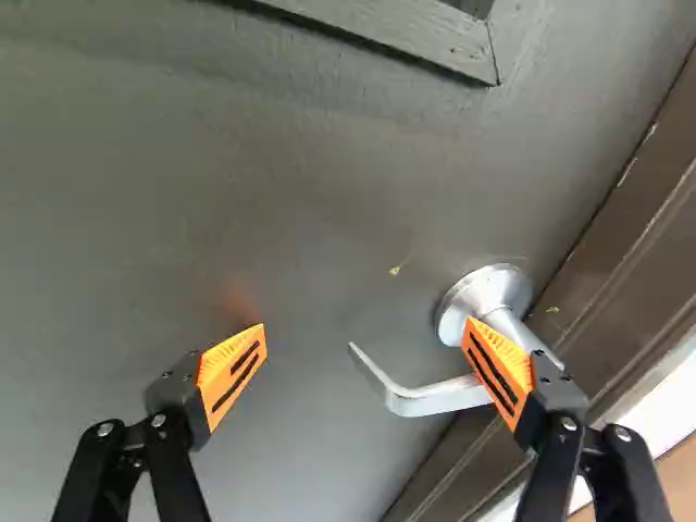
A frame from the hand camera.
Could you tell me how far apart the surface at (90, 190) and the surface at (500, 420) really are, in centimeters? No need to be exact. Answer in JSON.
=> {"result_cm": 37}
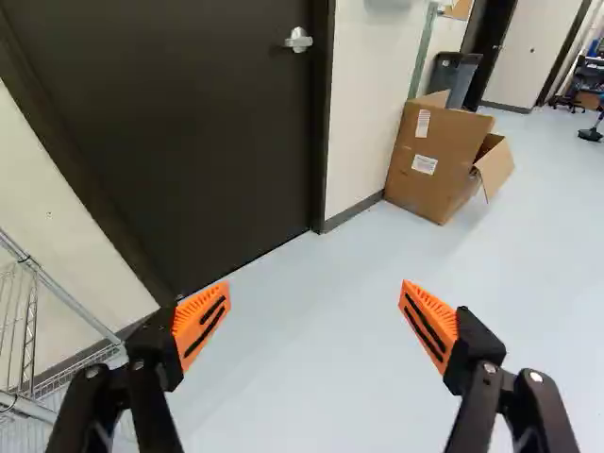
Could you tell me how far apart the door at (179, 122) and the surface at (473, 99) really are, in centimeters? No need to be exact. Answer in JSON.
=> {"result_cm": 477}
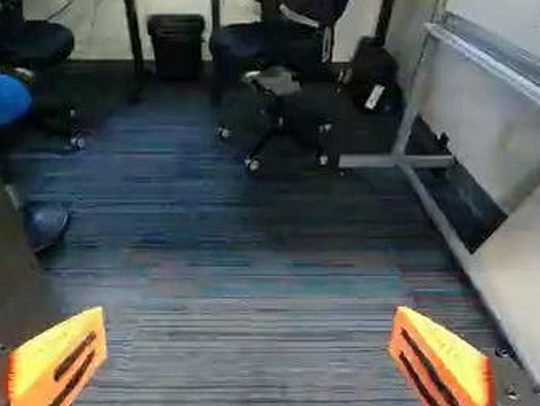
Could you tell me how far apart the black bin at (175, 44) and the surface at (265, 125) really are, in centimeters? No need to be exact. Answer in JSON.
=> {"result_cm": 90}
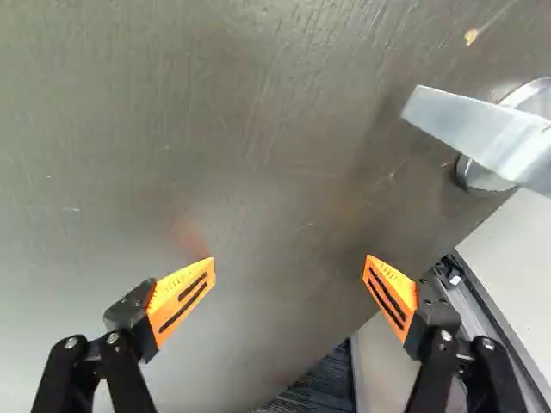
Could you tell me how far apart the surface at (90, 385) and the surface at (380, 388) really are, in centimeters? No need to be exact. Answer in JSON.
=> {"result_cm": 103}
